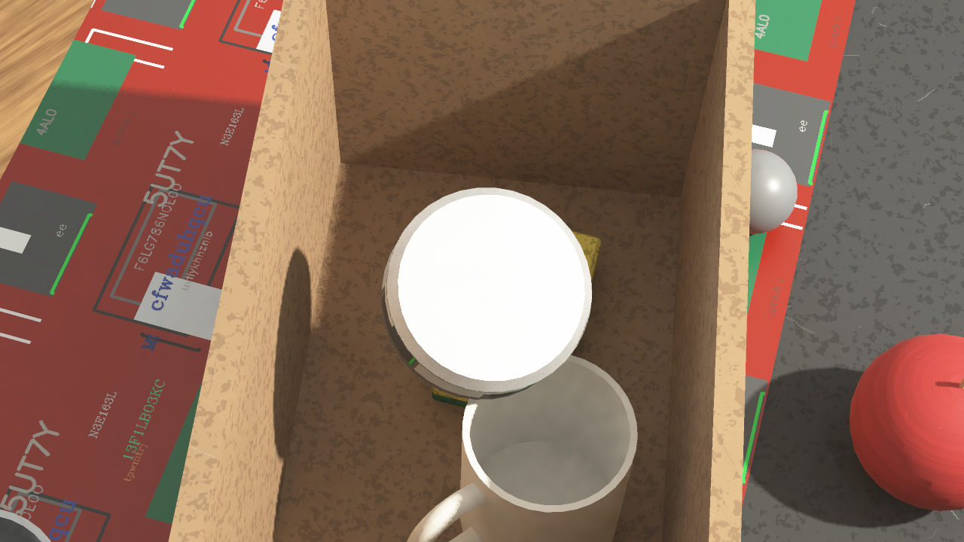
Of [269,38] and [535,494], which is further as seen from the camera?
[269,38]

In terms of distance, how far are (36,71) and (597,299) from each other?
53.12 inches

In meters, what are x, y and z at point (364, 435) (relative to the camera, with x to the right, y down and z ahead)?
(-0.056, 0.078, 0.781)

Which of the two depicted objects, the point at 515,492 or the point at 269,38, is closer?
the point at 515,492

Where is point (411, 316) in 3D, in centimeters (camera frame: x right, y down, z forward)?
(-2.8, 1.8, 66.1)

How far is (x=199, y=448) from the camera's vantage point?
595 mm

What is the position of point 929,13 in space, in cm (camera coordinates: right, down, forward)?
(25.1, -14.5, 92.3)

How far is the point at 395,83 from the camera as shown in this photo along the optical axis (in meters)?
0.794

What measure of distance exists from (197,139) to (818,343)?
1.107ft

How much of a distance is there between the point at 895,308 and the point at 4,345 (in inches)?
17.40

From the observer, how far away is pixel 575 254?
0.677 m

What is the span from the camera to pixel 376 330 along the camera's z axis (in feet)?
2.657

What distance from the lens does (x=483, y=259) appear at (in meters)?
0.670

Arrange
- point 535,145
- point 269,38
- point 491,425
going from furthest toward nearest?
point 269,38
point 535,145
point 491,425

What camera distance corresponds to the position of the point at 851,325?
822mm

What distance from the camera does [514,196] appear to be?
26.72 inches

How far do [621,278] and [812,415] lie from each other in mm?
116

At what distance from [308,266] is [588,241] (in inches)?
5.39

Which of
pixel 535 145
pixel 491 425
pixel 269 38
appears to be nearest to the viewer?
pixel 491 425

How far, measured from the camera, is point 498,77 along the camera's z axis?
78.1cm

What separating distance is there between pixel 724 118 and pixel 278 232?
189 millimetres

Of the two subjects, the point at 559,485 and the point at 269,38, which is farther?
the point at 269,38

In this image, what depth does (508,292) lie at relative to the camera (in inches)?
26.34
